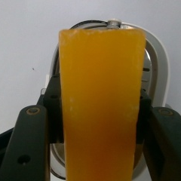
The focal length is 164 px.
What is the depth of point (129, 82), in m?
0.07
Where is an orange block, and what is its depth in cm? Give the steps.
Position in the image: (100, 75)
Edges: (62, 103), (138, 103)
Size in the image = 138 - 62 = 76 px
Actual size: about 3.5 cm
Distance from the camera = focal length * actual size / size in the image = 164 * 3.5 / 76 = 7.6 cm
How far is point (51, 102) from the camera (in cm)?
8.4
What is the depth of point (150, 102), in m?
0.08
